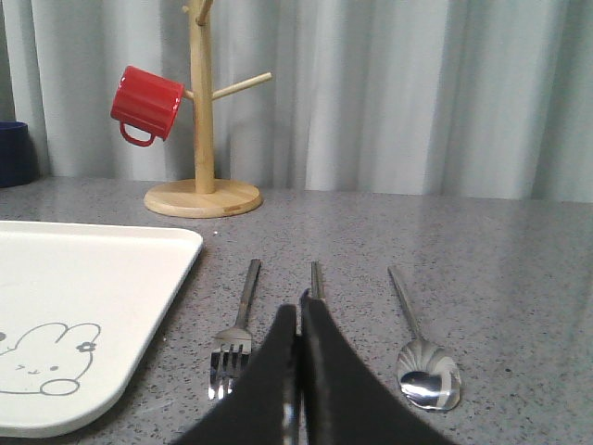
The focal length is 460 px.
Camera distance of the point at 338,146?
around 65.5 centimeters
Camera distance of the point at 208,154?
around 58.4 centimeters
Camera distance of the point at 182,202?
around 55.2 centimeters
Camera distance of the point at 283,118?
around 66.3 centimeters
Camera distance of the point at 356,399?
around 7.2 centimeters
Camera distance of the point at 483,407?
around 25.6 centimeters
